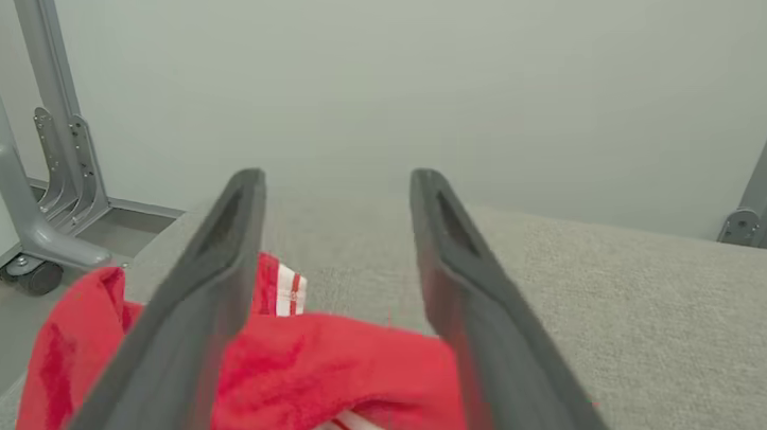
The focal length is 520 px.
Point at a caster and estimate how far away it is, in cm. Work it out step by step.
Location: (30, 272)
Edge pixels: (0, 268), (58, 283)
Apparent size = sqrt((58 - 0)**2 + (283 - 268)**2) = 60 px
True size ~ 8.9 cm
Depth = focal length * true size / apparent size = 520 * 8.9 / 60 = 77.1 cm
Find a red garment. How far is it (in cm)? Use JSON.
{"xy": [336, 410], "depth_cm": 19.1}
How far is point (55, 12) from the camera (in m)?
0.786
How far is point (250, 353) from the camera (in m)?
0.217
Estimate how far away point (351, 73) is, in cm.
68.3
